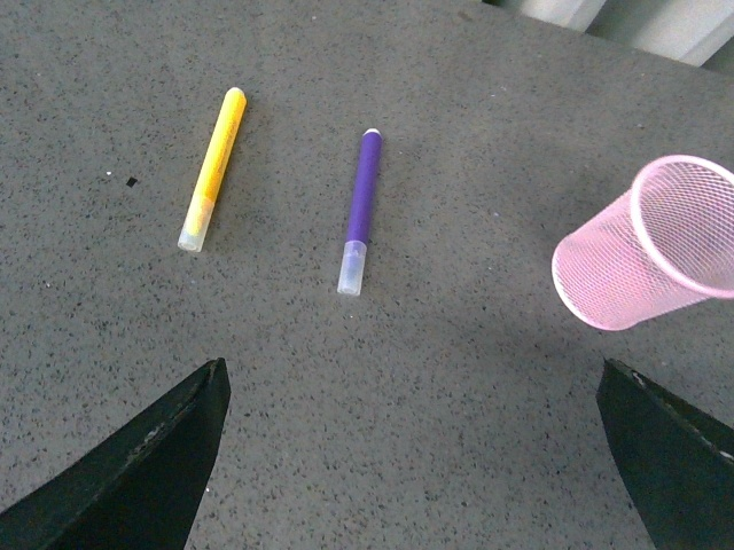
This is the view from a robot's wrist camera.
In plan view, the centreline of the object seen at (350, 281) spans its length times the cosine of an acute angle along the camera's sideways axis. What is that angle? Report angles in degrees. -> 83
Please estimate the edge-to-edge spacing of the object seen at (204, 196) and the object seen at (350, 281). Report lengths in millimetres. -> 88
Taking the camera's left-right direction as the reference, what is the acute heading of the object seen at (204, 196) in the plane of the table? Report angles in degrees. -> 81
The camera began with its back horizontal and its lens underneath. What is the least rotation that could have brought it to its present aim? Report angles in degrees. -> 24
